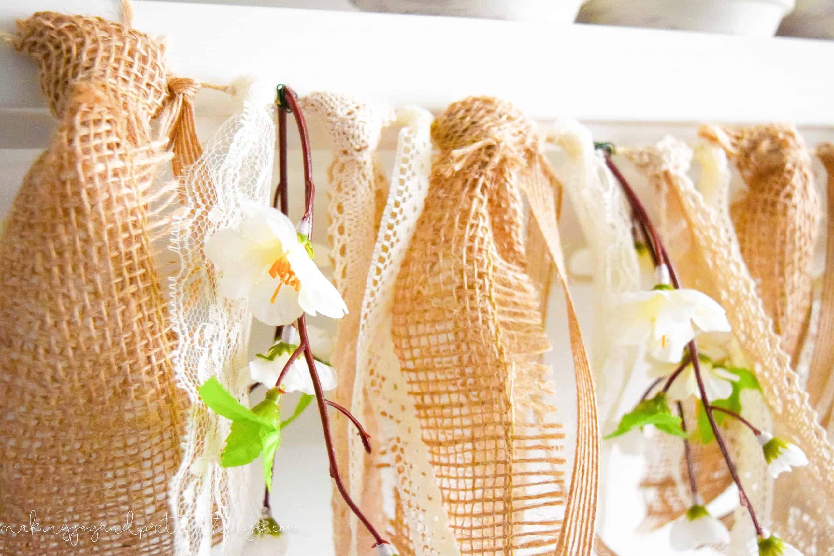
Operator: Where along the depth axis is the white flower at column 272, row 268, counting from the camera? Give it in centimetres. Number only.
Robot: 22.8
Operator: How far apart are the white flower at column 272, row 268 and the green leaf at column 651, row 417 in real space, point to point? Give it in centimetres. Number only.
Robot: 16.4
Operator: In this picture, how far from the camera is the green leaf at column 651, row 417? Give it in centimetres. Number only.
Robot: 29.2
